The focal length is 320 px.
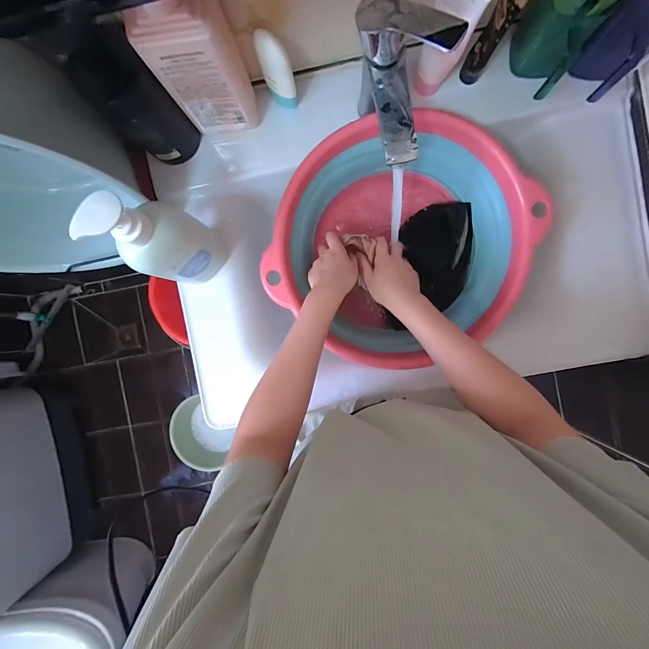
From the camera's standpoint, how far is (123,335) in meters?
1.473

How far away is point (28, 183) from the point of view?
0.557 m

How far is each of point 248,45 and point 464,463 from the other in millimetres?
532

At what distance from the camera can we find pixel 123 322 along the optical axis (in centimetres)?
154.7

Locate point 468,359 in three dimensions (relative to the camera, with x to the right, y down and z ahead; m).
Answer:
(0.175, 0.043, 0.383)

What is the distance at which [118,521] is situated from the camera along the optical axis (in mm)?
1433

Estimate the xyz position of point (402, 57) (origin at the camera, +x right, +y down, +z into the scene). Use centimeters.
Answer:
(8.9, -30.2, 36.2)

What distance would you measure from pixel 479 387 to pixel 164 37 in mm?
495

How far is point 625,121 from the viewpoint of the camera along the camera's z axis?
46.0 centimetres

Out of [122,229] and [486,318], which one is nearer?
[122,229]

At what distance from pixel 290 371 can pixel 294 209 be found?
242mm

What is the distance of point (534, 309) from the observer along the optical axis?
485 millimetres

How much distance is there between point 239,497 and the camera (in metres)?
0.273

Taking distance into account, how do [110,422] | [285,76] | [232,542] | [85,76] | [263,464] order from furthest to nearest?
[110,422], [285,76], [85,76], [263,464], [232,542]

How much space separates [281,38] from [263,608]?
55.1 cm

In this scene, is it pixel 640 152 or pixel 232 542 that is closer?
pixel 232 542

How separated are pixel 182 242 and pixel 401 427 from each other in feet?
1.084

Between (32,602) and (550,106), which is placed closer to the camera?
(550,106)

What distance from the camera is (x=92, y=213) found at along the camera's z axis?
0.294 meters

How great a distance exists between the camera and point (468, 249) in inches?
21.25

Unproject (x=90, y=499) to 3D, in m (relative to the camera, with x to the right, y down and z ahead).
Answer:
(-1.065, 0.799, 1.445)

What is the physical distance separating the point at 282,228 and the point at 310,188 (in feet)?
0.246

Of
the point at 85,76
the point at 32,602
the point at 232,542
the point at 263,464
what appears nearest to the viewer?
the point at 232,542
